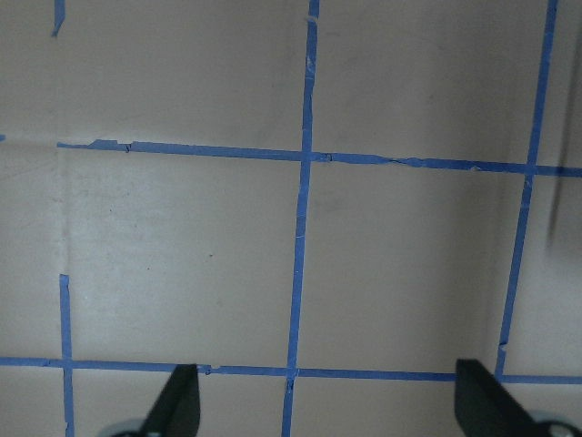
1. Estimate depth: the spot at x=88, y=294.
0.452 m
2. How far is the spot at x=18, y=186 from the spot at x=166, y=168?
0.152 m
3. what depth is the spot at x=111, y=140 at
0.426 m
4. Estimate the distance from the camera to the spot at x=552, y=187.
0.452 m
5. Straight-line distance, the spot at x=375, y=186 to the spot at x=88, y=294?
0.326 m
6. If you measured straight from the spot at x=455, y=348 to the spot at x=552, y=187 with a ruler, what would you get?
0.205 m
7. Camera-to-spot at x=375, y=186 range?
0.444 m
8. The spot at x=455, y=348 — depth?
0.479 m
